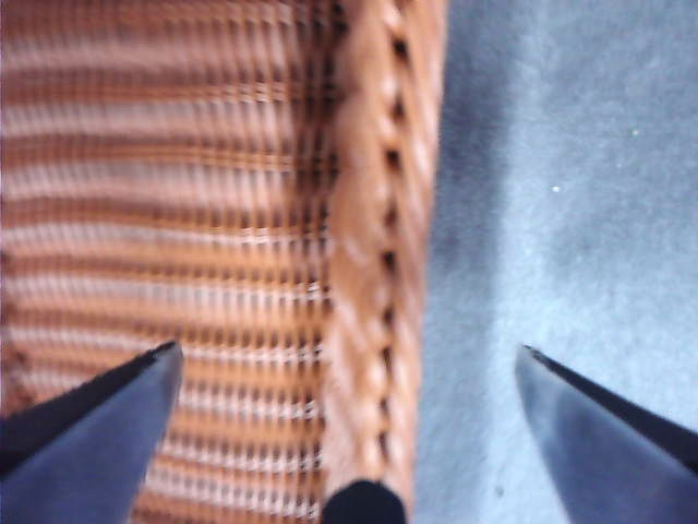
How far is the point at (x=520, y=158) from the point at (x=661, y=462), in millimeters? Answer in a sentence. I get 104 mm.
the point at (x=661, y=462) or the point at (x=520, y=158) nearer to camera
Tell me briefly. Should be the point at (x=661, y=462).
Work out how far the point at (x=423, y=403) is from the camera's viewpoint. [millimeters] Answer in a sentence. I'd say 96 mm.
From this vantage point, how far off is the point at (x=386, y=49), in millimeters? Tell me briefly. Around 130 mm.
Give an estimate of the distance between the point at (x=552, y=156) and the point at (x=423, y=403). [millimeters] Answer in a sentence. It's about 91 mm.
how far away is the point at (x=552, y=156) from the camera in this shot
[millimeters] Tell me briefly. Roughly 148 mm.
